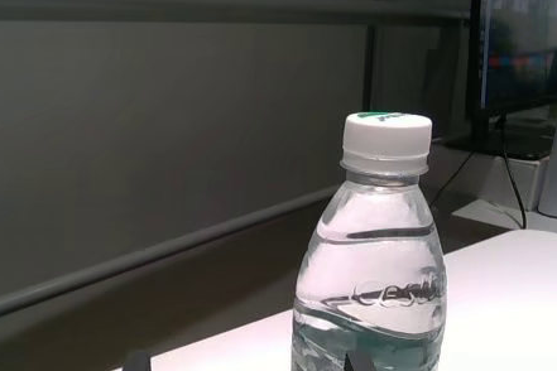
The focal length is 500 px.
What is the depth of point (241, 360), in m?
0.41
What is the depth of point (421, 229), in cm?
17.7
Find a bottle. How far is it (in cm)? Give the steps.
Pixel: (370, 284)
Edges: (297, 283), (444, 299)
Apparent size = sqrt((444 - 297)^2 + (299 - 283)^2) = 148 px
Real size: about 5.5 cm
Distance = focal length * real size / apparent size = 500 * 5.5 / 148 = 18.6 cm
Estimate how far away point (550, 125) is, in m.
1.18
